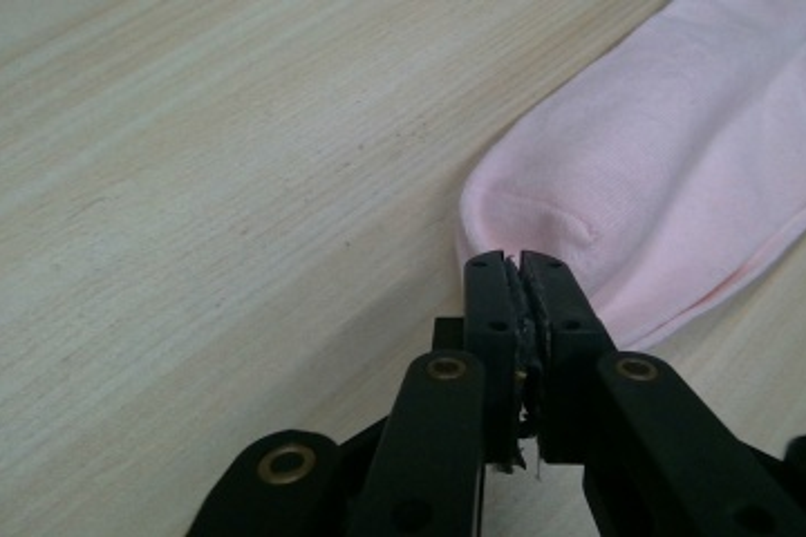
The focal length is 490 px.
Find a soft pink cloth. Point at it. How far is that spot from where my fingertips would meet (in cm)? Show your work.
Where the fingertips would meet: at (511, 301), depth ~ 11.4 cm
Soft pink cloth: at (670, 171), depth ~ 12.4 cm
Forward = object depth - fingertip depth = 12.4 - 11.4 = 1.0 cm
Right of the fingertips ~ 4.2 cm
Down from the fingertips ~ -3.3 cm
Total distance = sqrt(forward**2 + right**2 + down**2) = sqrt(1.0**2 + 4.2**2 + (-3.3)**2) = 5.4 cm
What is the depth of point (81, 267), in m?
0.114
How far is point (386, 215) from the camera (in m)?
0.133
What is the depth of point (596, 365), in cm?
7.2
